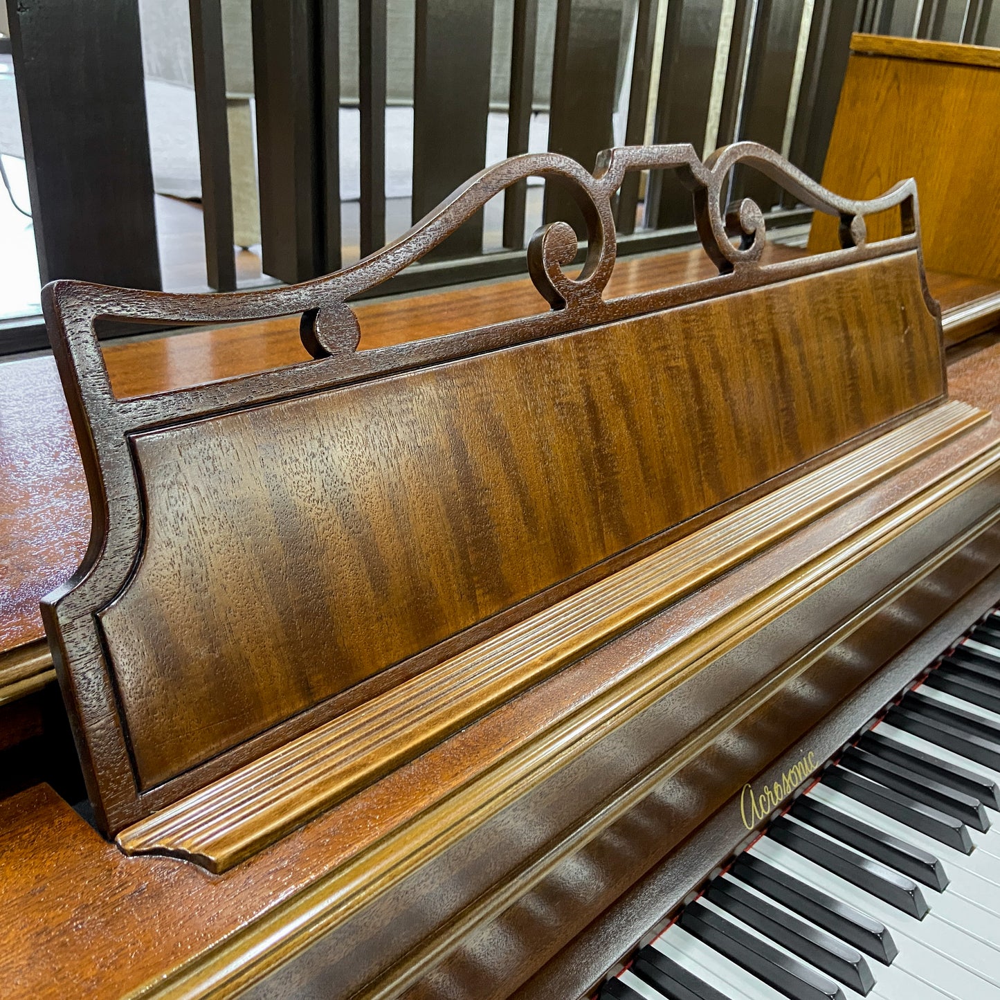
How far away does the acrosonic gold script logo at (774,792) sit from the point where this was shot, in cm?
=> The depth is 71.8 cm.
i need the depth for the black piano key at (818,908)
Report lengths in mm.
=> Around 675 mm.
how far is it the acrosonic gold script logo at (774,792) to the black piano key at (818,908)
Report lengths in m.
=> Just about 0.063 m.
